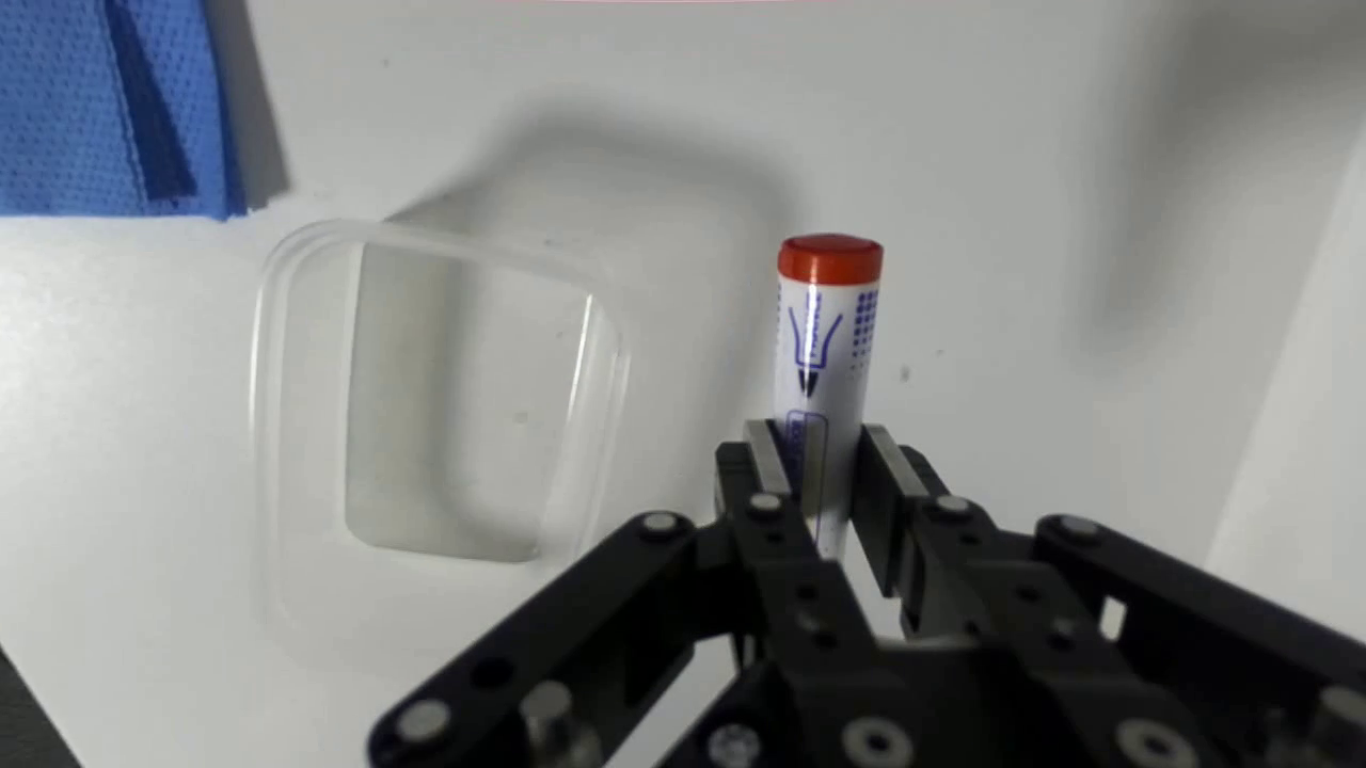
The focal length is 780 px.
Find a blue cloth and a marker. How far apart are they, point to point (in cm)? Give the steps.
Blue cloth: at (115, 134), depth ≈ 23.6 cm
Marker: at (827, 262), depth ≈ 15.0 cm
Gap across the image ≈ 20.6 cm
Depth gap = 23.6 - 15.0 = 8.6 cm
Straight-line distance = sqrt(gap across the image^2 + depth gap^2) = sqrt(20.6^2 + 8.6^2) = 22.3 cm
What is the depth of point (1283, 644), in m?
0.100
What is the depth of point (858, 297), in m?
0.153
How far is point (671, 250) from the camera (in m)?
0.287
